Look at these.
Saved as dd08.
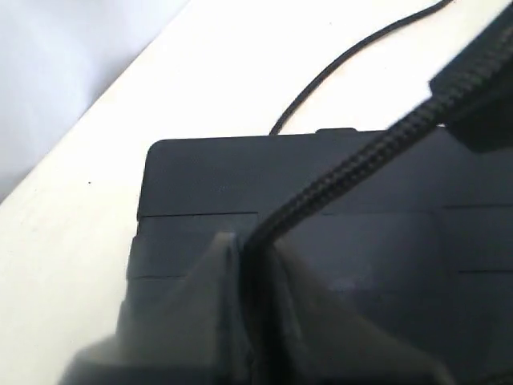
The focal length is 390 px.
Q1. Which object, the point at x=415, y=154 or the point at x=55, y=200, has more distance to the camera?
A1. The point at x=55, y=200.

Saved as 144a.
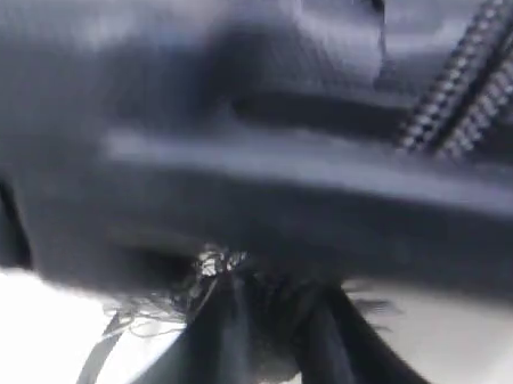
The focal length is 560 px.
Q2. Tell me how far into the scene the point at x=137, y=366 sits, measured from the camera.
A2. 245 mm.

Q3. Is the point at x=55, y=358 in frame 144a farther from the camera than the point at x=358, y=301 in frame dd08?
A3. Yes.

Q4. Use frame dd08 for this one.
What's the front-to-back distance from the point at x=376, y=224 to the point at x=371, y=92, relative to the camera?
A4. 127 mm.

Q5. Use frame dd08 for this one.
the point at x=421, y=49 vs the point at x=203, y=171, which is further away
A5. The point at x=421, y=49.

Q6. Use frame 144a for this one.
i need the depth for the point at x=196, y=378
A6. 76 mm.

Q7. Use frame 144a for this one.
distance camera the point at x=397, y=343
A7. 229 mm.

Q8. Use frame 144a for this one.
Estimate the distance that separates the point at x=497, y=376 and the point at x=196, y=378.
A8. 185 mm.

